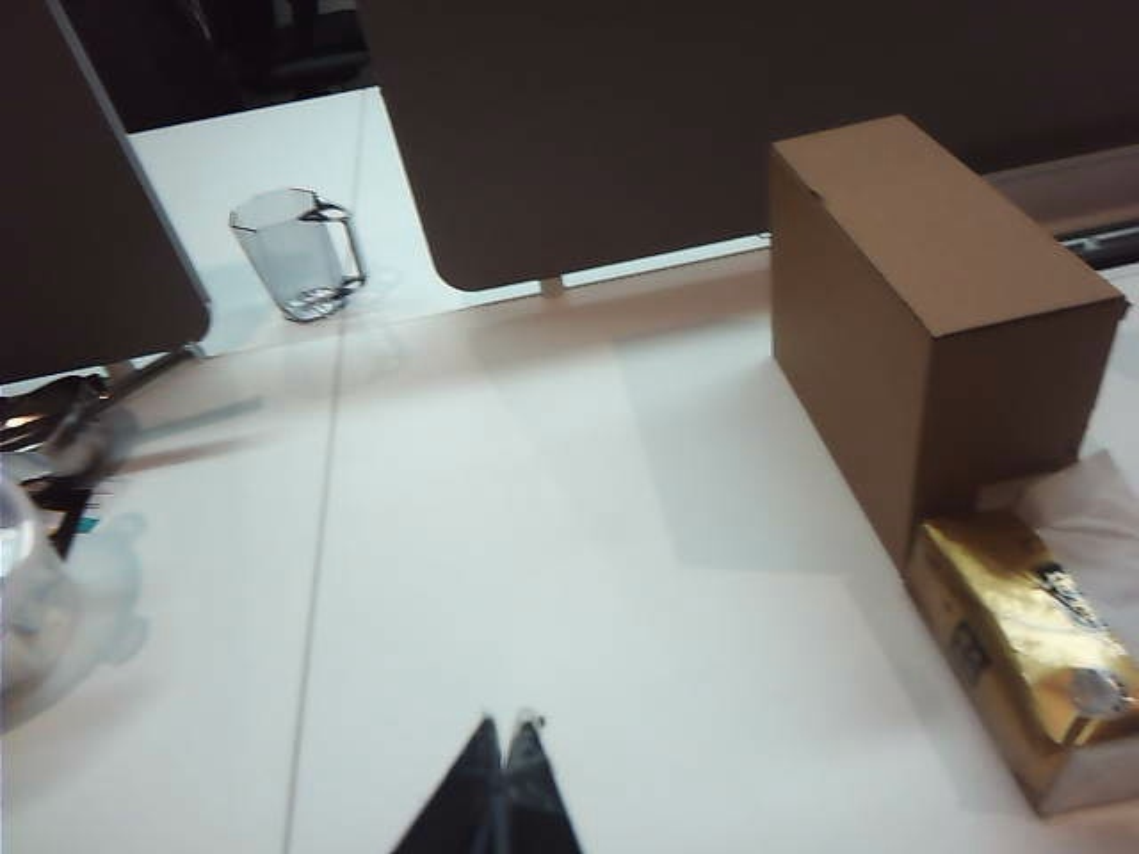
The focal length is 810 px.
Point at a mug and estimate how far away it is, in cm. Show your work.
Pixel: (299, 255)
Edge pixels: (272, 191), (340, 307)
Size in the image = √((340 - 272)² + (307 - 191)²) = 134 px
Actual size ≈ 12.2 cm
Distance = focal length × actual size / size in the image = 810 × 12.2 / 134 = 73.7 cm
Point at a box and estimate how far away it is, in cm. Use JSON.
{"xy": [935, 321], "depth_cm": 37.0}
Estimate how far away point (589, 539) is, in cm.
53.0
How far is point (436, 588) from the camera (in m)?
0.517
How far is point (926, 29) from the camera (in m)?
0.645
